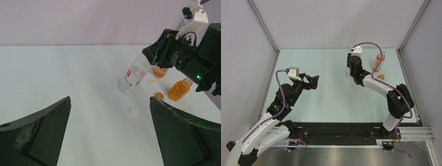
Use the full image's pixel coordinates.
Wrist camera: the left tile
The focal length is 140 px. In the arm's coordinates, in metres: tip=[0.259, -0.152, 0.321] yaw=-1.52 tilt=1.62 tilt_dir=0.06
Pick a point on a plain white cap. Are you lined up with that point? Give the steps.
Plain white cap: pixel (134, 112)
Where the gripper would land if lowered vertically: (82, 163)
Offset right in the image ≈ 0.170 m
Offset up in the image ≈ 0.182 m
Image right, in the arm's axes = (cos(yaw), sin(yaw)) = (cos(-1.52), sin(-1.52)) = (0.051, -0.999)
Image up, in the arm's axes = (-sin(yaw), cos(yaw)) = (0.999, 0.051)
Move = offset right · image right + offset up · image up = 0.170 · (0.051, -0.999) + 0.182 · (0.999, 0.051) = (0.190, -0.161) m
Target = tip + move = (0.259, -0.152) + (0.190, -0.161) = (0.449, -0.313) m
Distance to move = √(0.190² + (-0.161)²) = 0.249 m
Lined up (within 0.02 m)? 0.249 ≥ 0.02, so no
